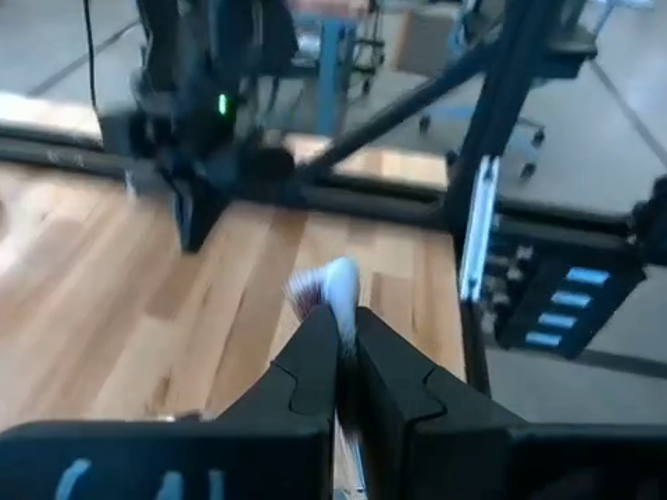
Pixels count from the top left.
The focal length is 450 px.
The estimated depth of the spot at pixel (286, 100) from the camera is 2.26 metres.
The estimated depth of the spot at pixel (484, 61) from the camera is 0.42 metres.
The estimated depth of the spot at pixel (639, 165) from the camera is 2.22 metres.
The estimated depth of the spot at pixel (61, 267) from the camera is 0.46 metres.
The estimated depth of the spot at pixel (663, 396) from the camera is 1.40 metres.
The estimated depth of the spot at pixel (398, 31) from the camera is 3.19 metres.
